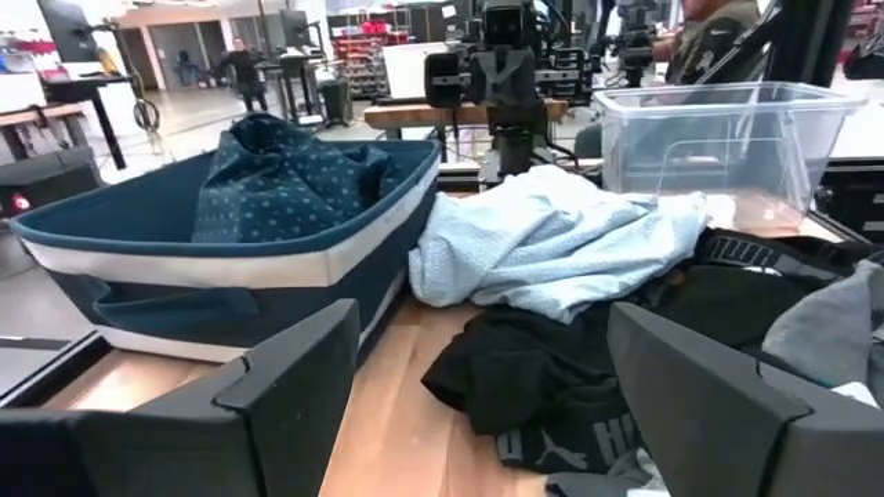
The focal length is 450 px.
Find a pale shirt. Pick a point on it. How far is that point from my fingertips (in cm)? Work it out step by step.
Where the fingertips would meet: at (487, 331), depth ≈ 11.0 cm
Pale shirt: at (554, 249), depth ≈ 40.7 cm
Forward = object depth − fingertip depth = 40.7 − 11.0 = 29.7 cm
Right of the fingertips ≈ 8.9 cm
Down from the fingertips ≈ -2.3 cm
Straight-line distance = √(forward² + right² + down²) = √(29.7² + 8.9² + (-2.3)²) = 31.1 cm
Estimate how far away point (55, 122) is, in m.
3.019
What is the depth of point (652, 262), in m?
0.391
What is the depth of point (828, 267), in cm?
38.6
